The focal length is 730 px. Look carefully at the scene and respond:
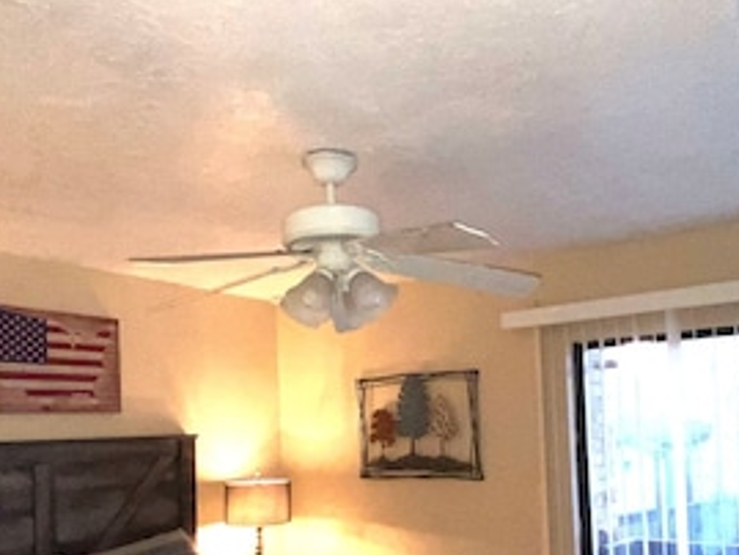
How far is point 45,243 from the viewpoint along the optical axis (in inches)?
126

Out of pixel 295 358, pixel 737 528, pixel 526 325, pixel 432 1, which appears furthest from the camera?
pixel 295 358

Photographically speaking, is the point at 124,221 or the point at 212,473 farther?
the point at 212,473

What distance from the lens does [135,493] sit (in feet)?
11.5

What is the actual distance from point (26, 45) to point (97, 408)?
7.35ft

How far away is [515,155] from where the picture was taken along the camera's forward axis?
234 cm

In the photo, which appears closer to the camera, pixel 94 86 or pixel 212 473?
pixel 94 86

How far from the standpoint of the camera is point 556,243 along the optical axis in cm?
338

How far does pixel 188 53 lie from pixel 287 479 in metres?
3.06

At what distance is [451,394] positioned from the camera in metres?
3.74

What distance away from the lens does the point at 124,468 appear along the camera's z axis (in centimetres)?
348

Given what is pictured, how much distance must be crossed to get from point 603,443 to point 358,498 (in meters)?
1.47

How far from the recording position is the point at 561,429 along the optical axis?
3343mm

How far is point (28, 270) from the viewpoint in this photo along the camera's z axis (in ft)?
11.2

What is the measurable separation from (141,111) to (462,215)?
1344 mm

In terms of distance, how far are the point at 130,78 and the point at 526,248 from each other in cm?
214

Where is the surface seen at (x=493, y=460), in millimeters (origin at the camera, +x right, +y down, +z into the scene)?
(634, 945, 3555)

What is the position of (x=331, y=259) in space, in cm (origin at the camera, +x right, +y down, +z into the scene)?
(-9, -2, 197)

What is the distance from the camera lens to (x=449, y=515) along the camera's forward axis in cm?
366

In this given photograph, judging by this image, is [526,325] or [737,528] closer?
[737,528]

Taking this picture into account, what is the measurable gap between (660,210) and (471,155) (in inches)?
40.8

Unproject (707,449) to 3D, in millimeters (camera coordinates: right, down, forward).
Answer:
(1458, 751, 2982)

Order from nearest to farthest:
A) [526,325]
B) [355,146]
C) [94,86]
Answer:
[94,86] < [355,146] < [526,325]
